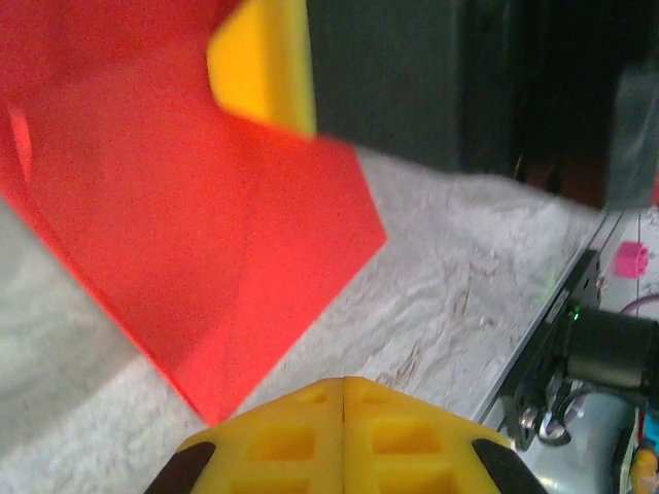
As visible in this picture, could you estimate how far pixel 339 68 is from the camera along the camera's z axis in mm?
84

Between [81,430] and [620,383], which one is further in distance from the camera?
[620,383]

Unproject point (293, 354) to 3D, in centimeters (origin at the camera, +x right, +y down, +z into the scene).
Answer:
(-1.4, 3.8, 14.4)

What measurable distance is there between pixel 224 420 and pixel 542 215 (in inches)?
10.33

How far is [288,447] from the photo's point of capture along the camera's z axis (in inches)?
2.82

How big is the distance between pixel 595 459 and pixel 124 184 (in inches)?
24.91

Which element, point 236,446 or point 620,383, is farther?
point 620,383

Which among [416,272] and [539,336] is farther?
[539,336]

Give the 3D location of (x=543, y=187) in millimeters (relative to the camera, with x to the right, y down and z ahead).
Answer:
(45, -13, 87)

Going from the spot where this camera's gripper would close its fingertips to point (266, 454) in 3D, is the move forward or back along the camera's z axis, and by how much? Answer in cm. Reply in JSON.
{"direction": "back", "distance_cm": 2.3}

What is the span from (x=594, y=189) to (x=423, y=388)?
0.527 feet

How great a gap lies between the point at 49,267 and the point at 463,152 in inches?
3.80

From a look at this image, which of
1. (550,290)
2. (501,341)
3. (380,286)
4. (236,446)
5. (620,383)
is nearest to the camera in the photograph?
(236,446)

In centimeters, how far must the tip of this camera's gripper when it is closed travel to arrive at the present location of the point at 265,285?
5.1

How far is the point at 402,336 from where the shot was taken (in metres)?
0.19

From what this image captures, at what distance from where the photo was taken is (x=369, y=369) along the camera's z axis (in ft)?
0.57

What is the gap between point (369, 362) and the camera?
17.4 cm

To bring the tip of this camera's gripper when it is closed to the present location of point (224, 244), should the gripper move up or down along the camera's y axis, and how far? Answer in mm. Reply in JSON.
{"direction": "up", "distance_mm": 36}

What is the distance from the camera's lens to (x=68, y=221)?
0.09m

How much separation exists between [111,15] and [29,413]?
0.306 feet

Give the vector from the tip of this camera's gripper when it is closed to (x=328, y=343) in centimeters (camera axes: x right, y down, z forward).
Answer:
(-0.3, 0.2, 6.3)

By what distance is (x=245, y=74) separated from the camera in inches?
3.79

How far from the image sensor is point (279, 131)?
128mm

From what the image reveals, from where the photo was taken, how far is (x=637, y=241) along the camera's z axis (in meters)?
0.52

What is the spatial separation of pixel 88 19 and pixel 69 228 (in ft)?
0.15

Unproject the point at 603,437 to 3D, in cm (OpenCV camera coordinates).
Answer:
(35.6, 25.2, 52.8)

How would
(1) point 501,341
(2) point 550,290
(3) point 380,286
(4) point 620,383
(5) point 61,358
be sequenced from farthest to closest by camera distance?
(2) point 550,290 → (4) point 620,383 → (1) point 501,341 → (3) point 380,286 → (5) point 61,358
